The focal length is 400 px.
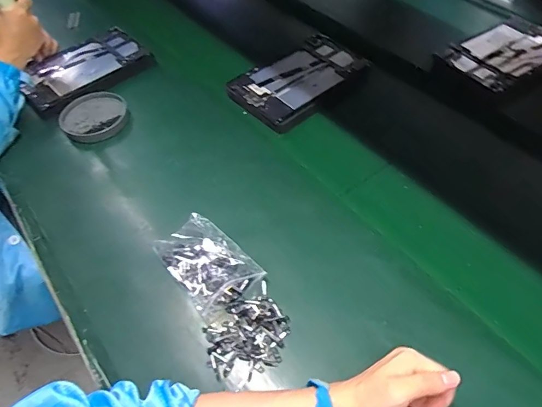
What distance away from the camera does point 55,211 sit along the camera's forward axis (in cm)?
61.7

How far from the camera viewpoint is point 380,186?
60.8 cm

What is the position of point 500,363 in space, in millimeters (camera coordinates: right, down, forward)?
(263, 183, 460)

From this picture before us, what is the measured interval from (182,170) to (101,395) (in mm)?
355

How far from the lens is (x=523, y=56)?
0.773m

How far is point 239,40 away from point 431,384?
62.66 inches

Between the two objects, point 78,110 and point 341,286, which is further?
point 78,110

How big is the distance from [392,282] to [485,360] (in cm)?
13.2

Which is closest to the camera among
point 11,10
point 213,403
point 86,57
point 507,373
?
point 213,403

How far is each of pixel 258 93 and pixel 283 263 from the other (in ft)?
1.120

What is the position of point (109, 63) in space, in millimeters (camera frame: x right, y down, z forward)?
(-332, -287, 824)

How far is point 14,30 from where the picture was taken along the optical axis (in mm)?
733

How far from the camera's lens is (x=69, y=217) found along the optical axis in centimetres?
61.2

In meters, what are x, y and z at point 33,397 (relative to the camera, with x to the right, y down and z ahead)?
(-0.213, 0.174, 0.361)

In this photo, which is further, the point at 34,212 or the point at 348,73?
the point at 348,73

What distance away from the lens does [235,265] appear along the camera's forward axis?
52.1cm

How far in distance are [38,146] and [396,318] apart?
652mm

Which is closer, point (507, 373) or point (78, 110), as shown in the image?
point (507, 373)

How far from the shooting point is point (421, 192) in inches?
23.89

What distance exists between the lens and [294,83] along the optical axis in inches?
29.52

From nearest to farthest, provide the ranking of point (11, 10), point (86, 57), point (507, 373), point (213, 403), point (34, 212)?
point (213, 403), point (507, 373), point (34, 212), point (11, 10), point (86, 57)

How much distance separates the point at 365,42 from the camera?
178.0 cm

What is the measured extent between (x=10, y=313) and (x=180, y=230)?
0.550m
